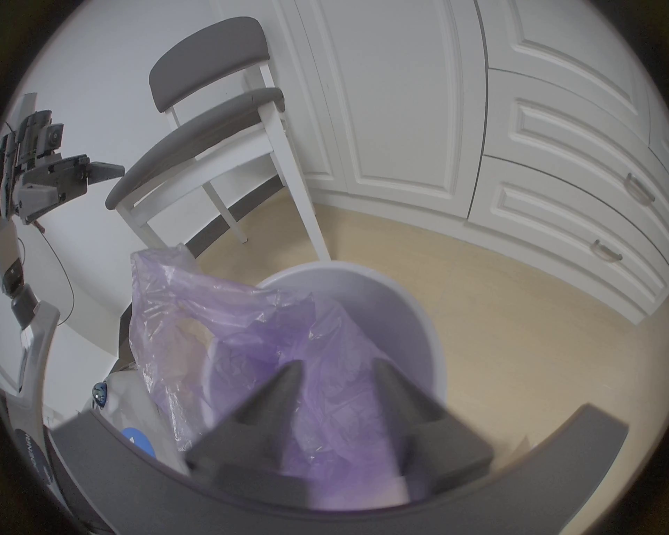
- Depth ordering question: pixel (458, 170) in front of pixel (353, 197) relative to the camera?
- Yes
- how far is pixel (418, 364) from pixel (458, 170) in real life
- ~0.431 meters
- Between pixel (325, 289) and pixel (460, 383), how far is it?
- ~0.316 meters
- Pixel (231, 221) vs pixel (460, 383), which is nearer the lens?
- Pixel (460, 383)
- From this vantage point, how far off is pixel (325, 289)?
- ~0.221 meters
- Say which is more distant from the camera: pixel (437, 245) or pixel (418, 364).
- Pixel (437, 245)
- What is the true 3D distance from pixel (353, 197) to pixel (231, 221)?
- ~0.499 meters
